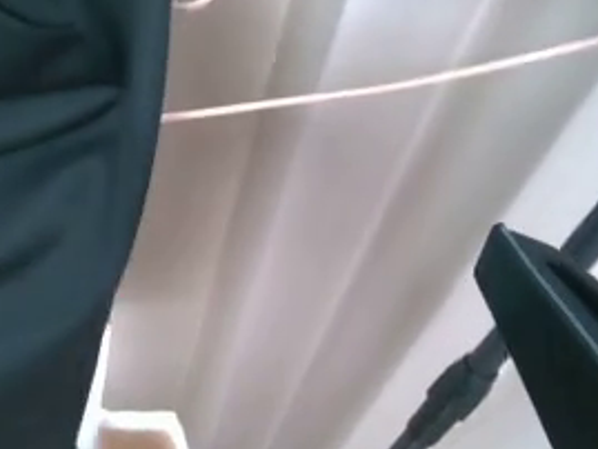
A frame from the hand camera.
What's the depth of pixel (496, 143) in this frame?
About 0.694 m.
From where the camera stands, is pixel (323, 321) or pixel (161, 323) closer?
Pixel (323, 321).
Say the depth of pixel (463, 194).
About 0.743 m.
